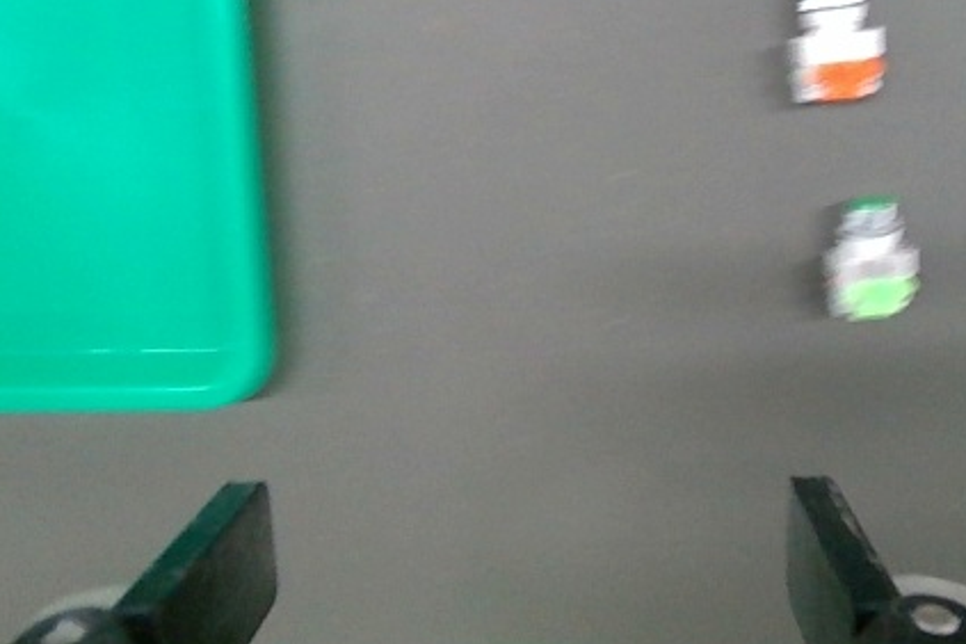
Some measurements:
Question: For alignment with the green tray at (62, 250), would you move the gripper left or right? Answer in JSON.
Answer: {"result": "left"}

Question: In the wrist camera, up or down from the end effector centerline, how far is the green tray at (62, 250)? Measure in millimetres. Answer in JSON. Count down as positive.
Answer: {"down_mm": -7}

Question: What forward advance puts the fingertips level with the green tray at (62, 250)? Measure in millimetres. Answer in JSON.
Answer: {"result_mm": 334}

